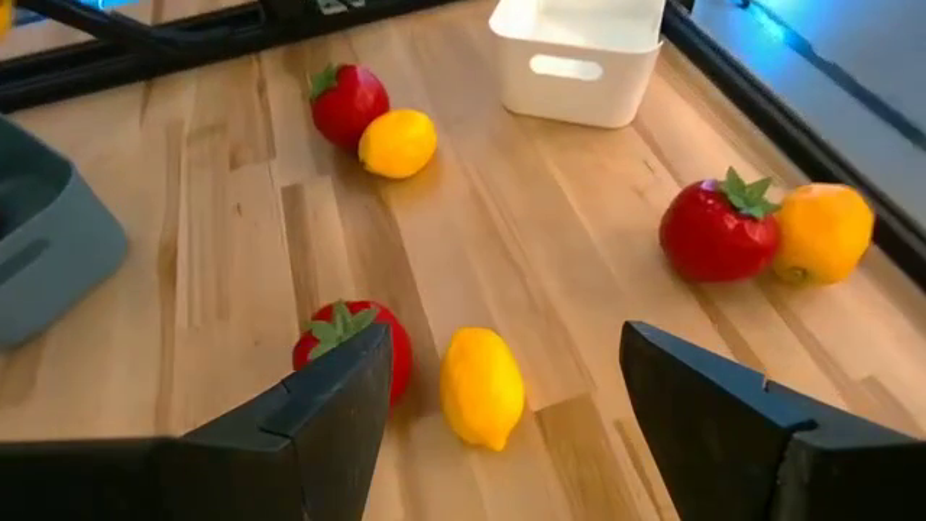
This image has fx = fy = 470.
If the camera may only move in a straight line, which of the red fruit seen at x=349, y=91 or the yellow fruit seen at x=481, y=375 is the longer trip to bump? The red fruit.
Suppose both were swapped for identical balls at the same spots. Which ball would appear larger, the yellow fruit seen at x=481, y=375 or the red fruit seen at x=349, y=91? The yellow fruit.
